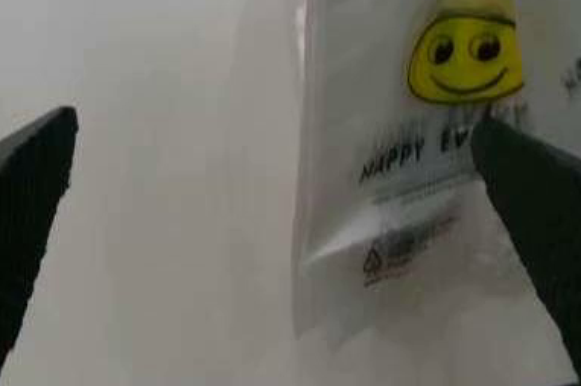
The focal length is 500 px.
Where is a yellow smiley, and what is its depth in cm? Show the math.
Position in the image: (464, 61)
Opposite edges: (412, 53), (516, 40)
Apparent span = √((516 - 412)² + (53 - 40)²) = 105 px
Real span ≈ 8.6 cm
Distance from the camera = focal length × real span / apparent span = 500 × 8.6 / 105 = 41.0 cm
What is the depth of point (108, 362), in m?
0.492
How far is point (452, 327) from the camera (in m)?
0.519
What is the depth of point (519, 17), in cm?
40.6
